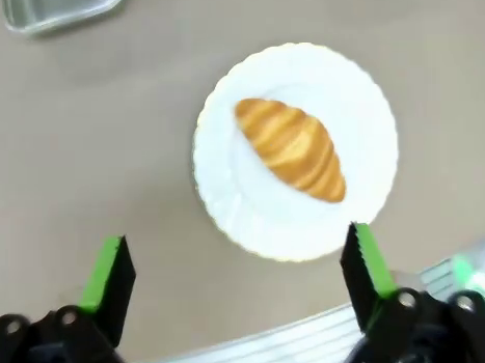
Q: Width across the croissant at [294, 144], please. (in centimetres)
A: The croissant at [294, 144]: about 6.5 cm.
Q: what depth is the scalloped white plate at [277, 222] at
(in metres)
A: It's 0.385 m away.
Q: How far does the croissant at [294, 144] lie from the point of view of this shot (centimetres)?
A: Its depth is about 34.1 cm.
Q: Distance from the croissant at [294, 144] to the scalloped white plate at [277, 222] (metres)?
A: That's roughly 0.093 m.
